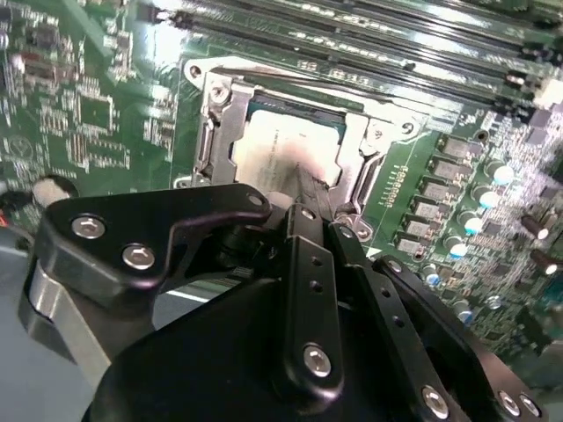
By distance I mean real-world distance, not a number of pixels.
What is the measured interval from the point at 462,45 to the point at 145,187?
0.514ft

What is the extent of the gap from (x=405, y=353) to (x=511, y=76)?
12.0 centimetres

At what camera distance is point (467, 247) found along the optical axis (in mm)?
177

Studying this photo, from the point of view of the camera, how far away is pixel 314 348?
67mm

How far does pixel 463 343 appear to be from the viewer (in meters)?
0.096

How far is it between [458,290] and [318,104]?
0.129 meters

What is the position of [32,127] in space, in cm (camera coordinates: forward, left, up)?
(17.0, 12.2, 4.0)

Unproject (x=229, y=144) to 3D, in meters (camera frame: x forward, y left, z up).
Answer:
(0.157, 0.023, 0.029)

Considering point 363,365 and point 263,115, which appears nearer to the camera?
point 363,365

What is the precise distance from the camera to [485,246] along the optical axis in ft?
0.576

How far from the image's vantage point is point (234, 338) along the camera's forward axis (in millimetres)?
70

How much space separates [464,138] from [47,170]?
8.06 inches

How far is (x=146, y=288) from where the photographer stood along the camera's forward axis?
0.227 ft

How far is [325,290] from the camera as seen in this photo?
8.6cm

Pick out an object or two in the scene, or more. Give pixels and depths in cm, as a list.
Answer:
- green board [98,115]: 16.4 cm

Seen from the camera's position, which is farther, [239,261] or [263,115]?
[263,115]

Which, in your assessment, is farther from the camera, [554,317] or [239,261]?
[554,317]

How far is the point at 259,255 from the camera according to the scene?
0.116m
